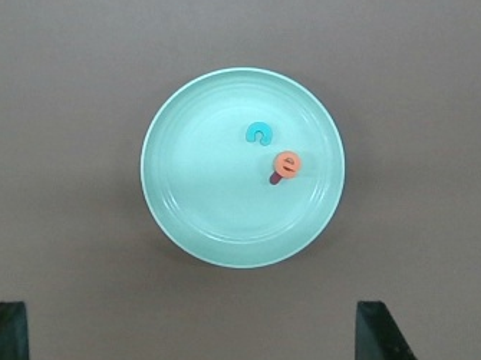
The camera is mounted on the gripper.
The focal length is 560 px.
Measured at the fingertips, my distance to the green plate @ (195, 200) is forty centimetres.
